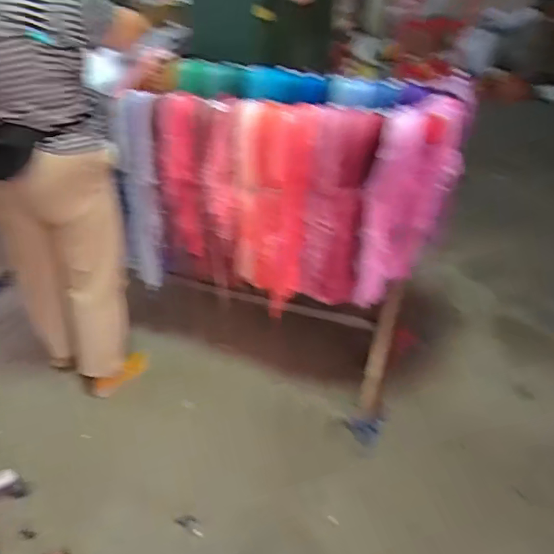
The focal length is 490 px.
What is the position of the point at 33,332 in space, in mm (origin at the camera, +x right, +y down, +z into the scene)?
(-864, 196, 1747)

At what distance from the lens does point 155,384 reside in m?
1.643

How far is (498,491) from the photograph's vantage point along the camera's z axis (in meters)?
1.334

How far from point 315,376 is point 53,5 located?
1.277m

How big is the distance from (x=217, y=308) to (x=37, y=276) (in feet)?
1.920

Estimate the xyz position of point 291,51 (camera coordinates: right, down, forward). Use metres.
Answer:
(0.059, -0.931, 2.032)

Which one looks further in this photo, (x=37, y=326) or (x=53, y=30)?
(x=37, y=326)

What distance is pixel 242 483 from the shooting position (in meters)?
1.438

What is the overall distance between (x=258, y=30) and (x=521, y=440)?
67.56 inches

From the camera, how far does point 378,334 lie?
1.525 m

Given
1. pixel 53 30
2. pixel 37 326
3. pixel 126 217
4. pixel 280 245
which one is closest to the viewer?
pixel 53 30

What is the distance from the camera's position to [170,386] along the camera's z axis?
1.628 m

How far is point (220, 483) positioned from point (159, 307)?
0.749m

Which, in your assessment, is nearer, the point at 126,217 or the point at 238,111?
the point at 238,111

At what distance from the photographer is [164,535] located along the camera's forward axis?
1370mm

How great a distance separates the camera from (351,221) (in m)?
1.266

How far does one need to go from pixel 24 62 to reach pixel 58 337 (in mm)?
891

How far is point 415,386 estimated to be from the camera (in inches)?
60.53

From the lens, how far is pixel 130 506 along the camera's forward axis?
1441mm

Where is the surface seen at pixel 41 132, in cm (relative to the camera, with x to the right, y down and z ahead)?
(-57.1, -34.9, 119.0)

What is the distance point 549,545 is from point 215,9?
2128mm

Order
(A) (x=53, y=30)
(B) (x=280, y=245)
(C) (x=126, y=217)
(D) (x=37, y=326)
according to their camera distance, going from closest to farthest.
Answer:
(A) (x=53, y=30), (B) (x=280, y=245), (C) (x=126, y=217), (D) (x=37, y=326)

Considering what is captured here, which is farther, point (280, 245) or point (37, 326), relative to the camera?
point (37, 326)
